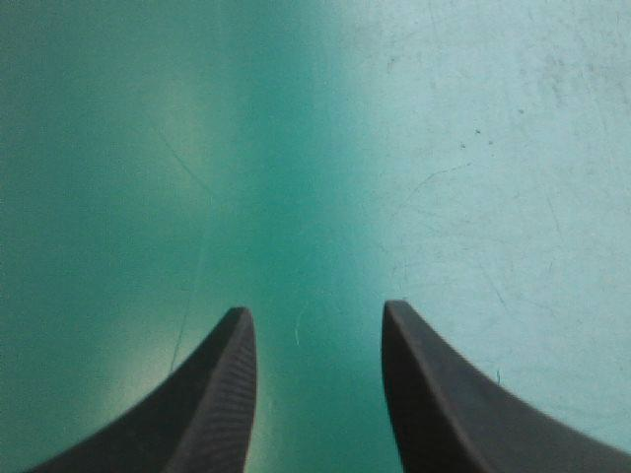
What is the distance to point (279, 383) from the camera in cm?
28.7

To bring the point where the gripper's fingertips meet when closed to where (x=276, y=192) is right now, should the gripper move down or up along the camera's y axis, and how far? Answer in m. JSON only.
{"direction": "up", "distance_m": 0.045}

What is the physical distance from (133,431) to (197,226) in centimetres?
26.2

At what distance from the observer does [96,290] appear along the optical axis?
0.32 m

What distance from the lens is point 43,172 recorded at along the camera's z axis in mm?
358

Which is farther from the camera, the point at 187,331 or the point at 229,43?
the point at 229,43

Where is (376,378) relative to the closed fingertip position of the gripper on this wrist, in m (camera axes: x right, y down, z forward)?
(0.035, 0.064, 0.160)

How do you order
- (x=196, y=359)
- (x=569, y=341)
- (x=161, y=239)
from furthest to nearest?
(x=161, y=239)
(x=569, y=341)
(x=196, y=359)

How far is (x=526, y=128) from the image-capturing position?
31.3 centimetres

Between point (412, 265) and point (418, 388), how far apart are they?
0.22m

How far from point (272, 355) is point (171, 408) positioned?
0.22 m

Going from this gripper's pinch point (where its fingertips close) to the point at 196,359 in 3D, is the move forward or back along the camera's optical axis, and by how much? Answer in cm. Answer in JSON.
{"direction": "back", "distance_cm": 2.8}

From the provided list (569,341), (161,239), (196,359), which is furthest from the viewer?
(161,239)

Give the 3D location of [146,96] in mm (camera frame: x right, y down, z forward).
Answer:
(-123, -87, 365)

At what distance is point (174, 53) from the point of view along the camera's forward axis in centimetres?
37.4

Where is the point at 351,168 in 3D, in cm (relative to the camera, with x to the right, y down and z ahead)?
(2.6, -2.9, 32.2)

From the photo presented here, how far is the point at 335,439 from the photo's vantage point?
0.897 feet

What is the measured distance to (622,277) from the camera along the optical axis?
27.7 centimetres

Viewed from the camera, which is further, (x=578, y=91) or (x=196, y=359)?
(x=578, y=91)

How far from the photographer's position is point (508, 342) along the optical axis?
276 millimetres

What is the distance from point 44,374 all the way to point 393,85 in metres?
0.30

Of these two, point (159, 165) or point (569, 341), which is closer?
point (569, 341)

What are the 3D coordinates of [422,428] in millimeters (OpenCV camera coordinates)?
(19, 37, 83)

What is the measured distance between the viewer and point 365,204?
313 millimetres

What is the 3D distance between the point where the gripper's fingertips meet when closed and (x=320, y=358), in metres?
0.18

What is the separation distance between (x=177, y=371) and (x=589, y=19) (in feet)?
1.17

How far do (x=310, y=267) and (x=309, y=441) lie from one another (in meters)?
0.10
